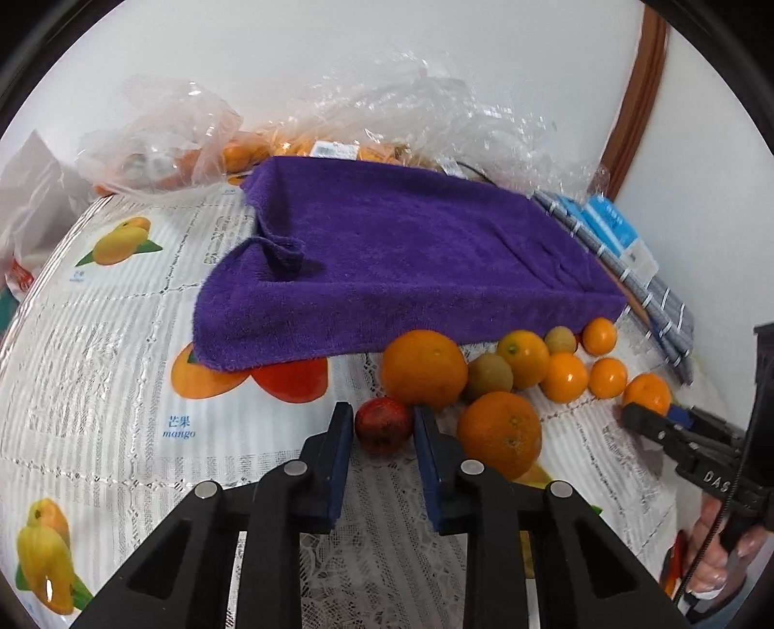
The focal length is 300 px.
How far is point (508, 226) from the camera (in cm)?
30.9
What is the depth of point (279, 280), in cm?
15.3
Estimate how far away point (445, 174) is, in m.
0.30
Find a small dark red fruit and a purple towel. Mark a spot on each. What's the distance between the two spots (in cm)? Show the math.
Small dark red fruit: pixel (384, 424), depth ≈ 11.5 cm
Purple towel: pixel (401, 261), depth ≈ 21.1 cm
Difference across the image ≈ 9.0 cm
Depth difference = 21.1 − 11.5 = 9.6 cm
Straight-line distance = √(difference across the image² + depth difference²) = √(9.0² + 9.6²) = 13.2 cm
